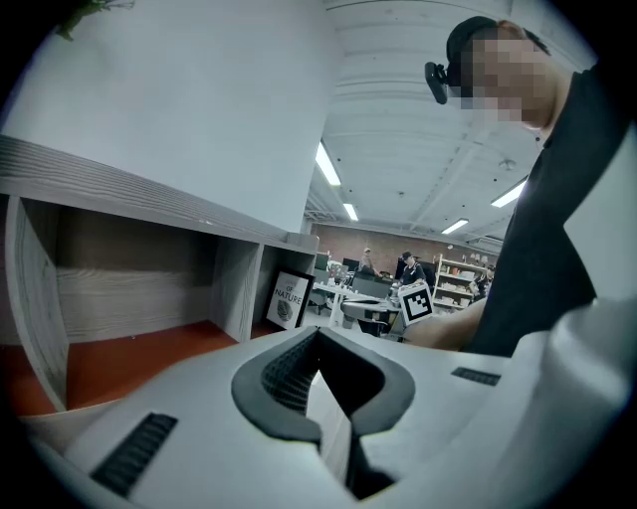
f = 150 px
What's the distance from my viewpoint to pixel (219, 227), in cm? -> Pixel (219, 227) sits about 17.5 cm away.
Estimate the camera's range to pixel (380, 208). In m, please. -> Roughly 3.897 m.
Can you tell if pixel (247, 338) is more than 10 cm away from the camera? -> Yes.
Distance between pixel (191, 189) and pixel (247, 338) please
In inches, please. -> It comes to 11.9 in.
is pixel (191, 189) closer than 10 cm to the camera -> No.
